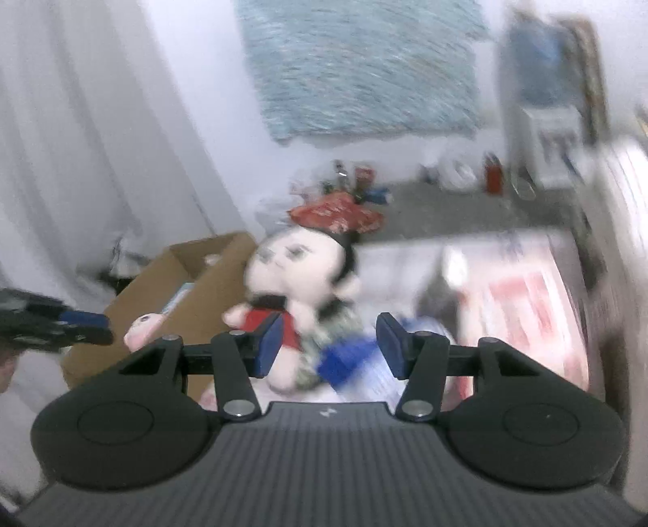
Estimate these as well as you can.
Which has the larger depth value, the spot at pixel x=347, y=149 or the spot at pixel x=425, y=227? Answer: spot at pixel x=347, y=149
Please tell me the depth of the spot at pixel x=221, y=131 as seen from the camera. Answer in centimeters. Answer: 167
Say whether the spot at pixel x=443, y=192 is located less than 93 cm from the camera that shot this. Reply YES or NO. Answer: NO
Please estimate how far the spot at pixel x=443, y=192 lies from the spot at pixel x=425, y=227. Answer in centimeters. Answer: 33
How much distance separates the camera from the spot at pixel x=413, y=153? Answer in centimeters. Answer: 152
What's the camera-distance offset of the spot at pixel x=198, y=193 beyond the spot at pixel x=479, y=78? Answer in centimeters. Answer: 69
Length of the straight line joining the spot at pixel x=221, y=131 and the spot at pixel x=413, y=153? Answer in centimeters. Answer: 113
